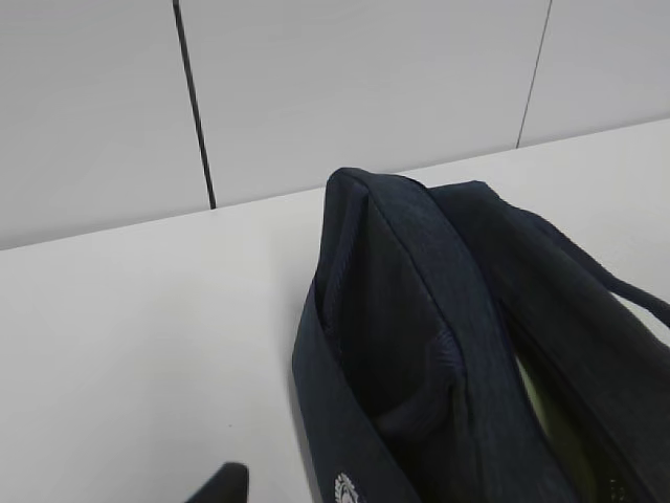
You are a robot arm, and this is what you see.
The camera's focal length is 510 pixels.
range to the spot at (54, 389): 39.0 cm.
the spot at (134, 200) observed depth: 52.0 cm.
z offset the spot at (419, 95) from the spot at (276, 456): 20.7 cm.
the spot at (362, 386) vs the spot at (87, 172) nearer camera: The spot at (362, 386).
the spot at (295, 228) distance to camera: 53.2 cm.
